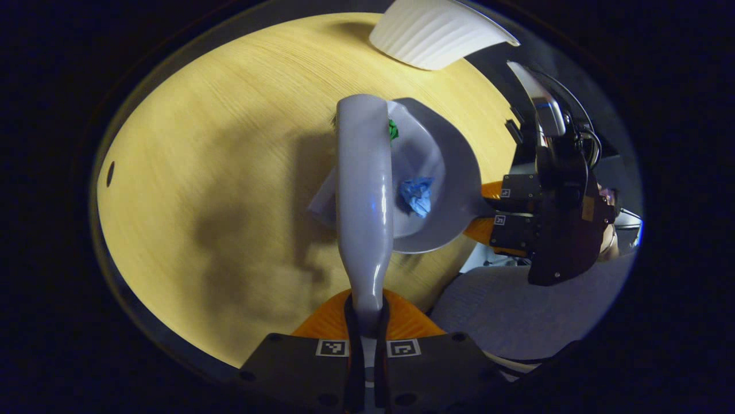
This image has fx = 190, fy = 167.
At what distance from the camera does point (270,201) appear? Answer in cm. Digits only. 17.8
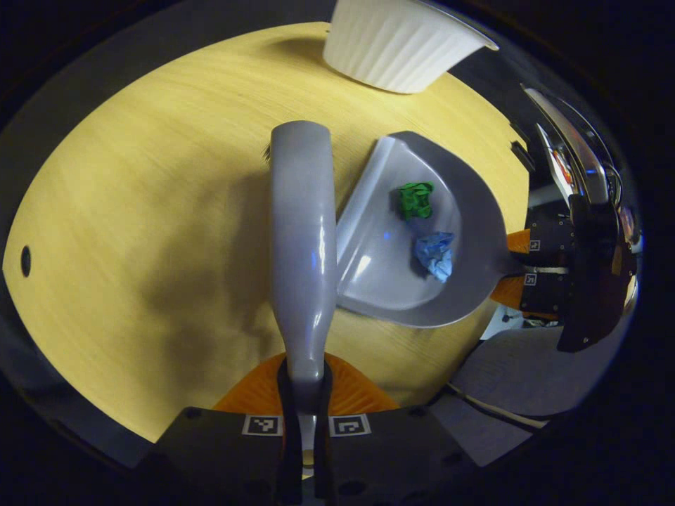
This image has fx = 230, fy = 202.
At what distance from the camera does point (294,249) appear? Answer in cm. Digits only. 10.2
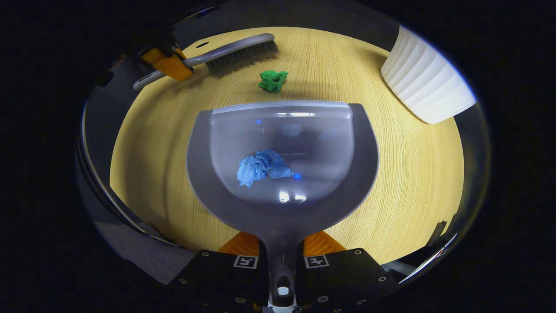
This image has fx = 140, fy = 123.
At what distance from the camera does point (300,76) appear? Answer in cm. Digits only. 18.5
